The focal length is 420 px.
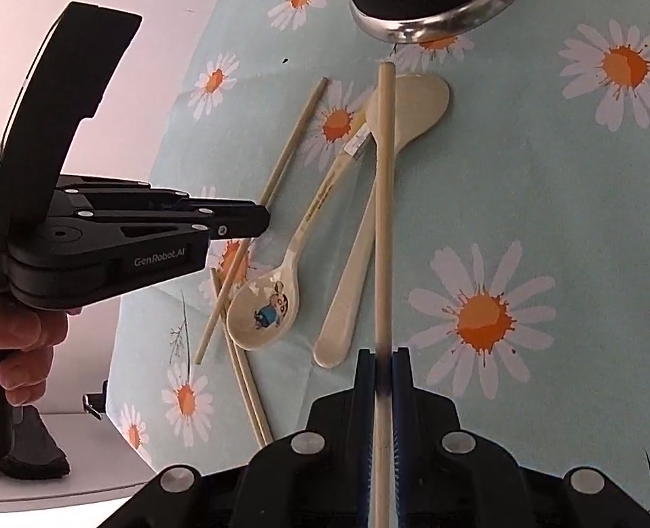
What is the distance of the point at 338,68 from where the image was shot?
233 mm

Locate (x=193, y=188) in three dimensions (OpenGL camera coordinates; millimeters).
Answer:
(-100, 56, -300)

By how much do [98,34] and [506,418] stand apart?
20.8 cm

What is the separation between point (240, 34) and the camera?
30.5 centimetres

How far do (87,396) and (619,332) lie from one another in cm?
142.5

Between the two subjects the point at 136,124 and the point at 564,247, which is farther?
the point at 136,124

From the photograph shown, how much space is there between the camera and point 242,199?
23.8cm

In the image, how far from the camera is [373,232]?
197 mm

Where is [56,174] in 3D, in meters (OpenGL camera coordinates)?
(-0.093, 0.030, -0.119)

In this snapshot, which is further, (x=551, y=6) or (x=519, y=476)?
(x=551, y=6)

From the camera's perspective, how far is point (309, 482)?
74mm

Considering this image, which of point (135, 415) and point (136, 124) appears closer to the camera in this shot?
point (135, 415)

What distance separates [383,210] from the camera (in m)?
0.128

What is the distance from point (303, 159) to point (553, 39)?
5.97 inches

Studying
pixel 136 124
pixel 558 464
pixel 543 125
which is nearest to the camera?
pixel 558 464

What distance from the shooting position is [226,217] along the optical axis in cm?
20.9

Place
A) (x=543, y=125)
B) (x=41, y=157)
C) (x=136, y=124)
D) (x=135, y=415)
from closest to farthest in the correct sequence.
(x=41, y=157)
(x=543, y=125)
(x=135, y=415)
(x=136, y=124)

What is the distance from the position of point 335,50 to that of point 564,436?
0.244 metres

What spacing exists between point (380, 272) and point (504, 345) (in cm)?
6.8

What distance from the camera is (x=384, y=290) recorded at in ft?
0.428

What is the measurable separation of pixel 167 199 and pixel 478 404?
185 mm

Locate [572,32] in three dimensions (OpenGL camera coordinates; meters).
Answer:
(0.114, 0.111, -0.150)

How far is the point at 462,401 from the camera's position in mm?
163
